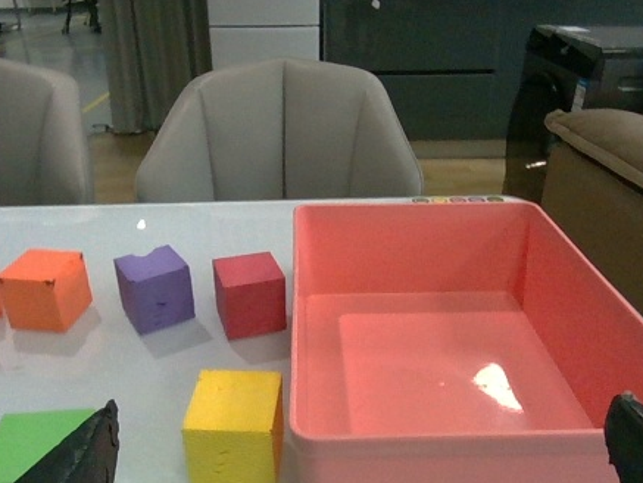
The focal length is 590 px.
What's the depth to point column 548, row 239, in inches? About 22.7 in
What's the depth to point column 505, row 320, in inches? About 23.7 in
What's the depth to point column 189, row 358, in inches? About 21.4 in
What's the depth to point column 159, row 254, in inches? About 23.3 in
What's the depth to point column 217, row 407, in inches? About 15.3 in
